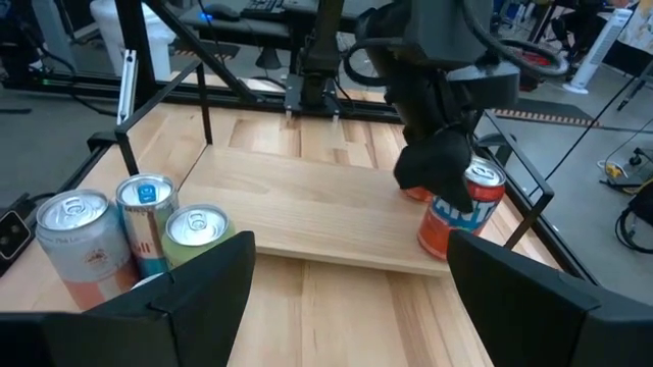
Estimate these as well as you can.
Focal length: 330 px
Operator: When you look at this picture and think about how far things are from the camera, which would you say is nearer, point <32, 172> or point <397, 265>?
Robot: point <397, 265>
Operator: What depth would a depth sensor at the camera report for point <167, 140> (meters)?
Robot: around 0.61 m
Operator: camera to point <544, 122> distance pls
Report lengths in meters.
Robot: around 2.95 m
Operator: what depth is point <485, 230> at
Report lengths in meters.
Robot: around 0.53 m
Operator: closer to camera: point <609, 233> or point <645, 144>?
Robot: point <609, 233>
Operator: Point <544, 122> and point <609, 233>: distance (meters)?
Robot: around 1.43 m
